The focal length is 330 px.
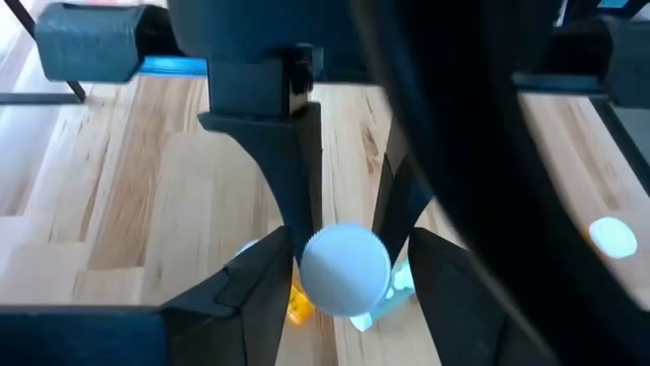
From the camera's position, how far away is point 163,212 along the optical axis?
257 millimetres

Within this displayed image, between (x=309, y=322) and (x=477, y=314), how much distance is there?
0.603 ft

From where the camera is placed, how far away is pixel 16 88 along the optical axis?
0.969 feet

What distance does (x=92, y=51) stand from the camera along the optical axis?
0.300 feet

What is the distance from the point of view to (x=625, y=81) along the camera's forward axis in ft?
0.324

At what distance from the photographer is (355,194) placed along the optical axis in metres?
0.283

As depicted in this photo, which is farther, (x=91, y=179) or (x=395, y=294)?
(x=91, y=179)

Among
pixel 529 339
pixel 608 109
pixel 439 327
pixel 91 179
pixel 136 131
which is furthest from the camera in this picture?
pixel 608 109

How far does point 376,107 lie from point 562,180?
7.56 inches

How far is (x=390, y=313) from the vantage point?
0.789ft

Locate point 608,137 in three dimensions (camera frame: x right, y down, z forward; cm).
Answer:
(30.0, -5.1, 34.6)

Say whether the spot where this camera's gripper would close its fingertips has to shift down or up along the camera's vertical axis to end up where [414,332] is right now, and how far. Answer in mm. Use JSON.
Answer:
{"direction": "down", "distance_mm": 87}

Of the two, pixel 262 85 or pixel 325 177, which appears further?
pixel 325 177

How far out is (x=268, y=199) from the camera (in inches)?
10.71

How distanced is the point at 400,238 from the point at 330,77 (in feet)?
0.198

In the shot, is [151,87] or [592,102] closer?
[151,87]

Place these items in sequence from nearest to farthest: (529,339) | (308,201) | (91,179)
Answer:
1. (529,339)
2. (308,201)
3. (91,179)

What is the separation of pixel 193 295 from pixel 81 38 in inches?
3.16

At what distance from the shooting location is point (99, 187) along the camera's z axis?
261 millimetres

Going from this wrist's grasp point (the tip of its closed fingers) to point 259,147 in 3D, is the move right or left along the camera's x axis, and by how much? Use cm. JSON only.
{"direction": "left", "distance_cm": 3.0}

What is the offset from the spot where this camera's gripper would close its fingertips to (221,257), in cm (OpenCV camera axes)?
(-8.9, 3.5, 13.7)

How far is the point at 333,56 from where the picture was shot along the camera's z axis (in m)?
0.099

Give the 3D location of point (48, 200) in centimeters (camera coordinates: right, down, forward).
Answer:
(-21.6, 1.2, 25.1)

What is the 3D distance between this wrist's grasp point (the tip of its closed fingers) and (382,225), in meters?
0.013

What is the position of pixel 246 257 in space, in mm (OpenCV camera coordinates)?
(-20, 17, 80)

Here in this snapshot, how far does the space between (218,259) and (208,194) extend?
5.5cm

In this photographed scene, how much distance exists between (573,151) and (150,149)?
0.405 meters
